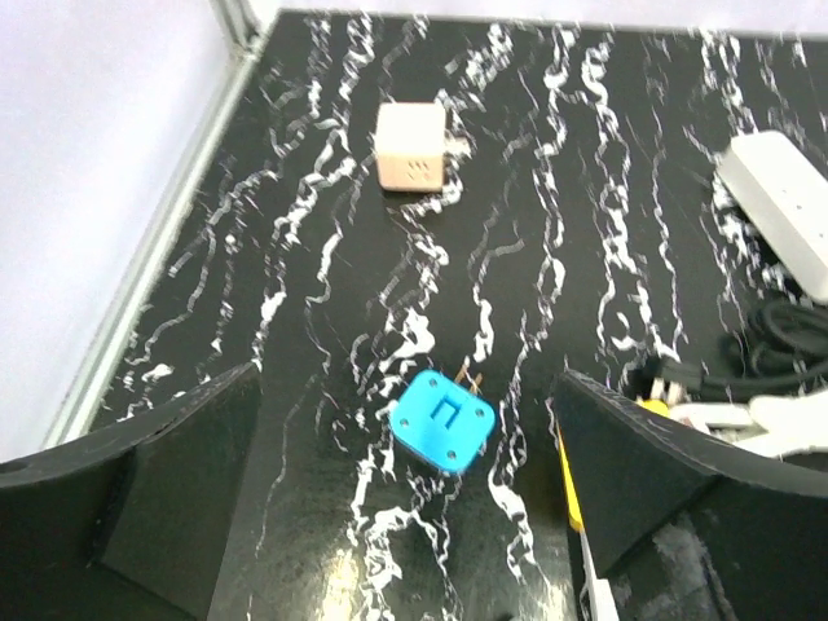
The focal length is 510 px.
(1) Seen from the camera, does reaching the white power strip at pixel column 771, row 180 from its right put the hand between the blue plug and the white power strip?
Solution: no
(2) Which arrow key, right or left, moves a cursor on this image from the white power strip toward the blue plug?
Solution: left
